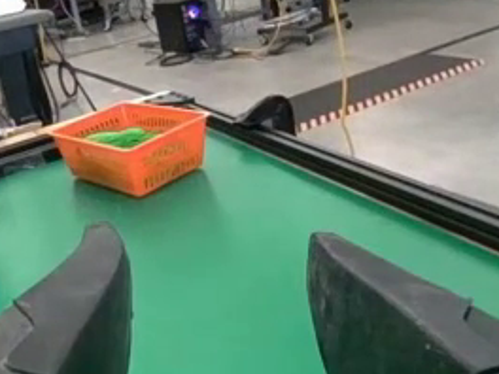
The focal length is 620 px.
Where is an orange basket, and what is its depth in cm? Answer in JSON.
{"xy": [138, 170], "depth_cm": 60.0}
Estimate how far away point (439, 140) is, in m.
2.769
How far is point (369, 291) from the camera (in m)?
0.083
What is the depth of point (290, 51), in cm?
481.4
